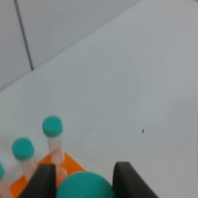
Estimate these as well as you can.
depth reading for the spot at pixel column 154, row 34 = 24.0 inches
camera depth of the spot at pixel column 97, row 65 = 21.8 inches
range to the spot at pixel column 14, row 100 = 19.6 inches
